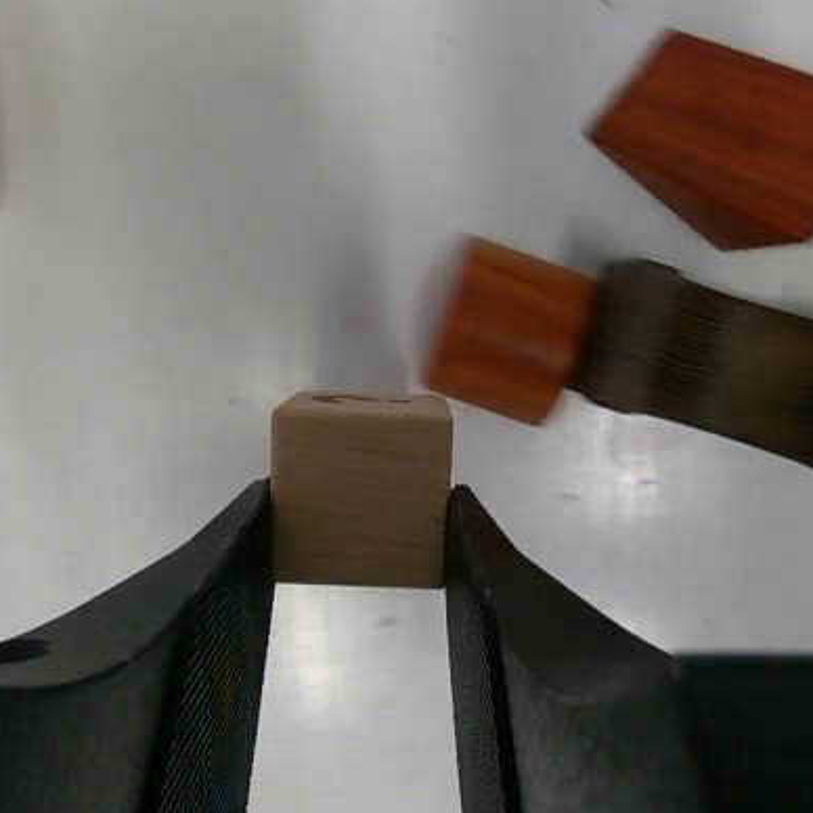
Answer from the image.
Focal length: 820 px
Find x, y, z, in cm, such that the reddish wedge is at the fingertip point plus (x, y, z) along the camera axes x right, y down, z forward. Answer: (7.5, -7.0, 0.8)
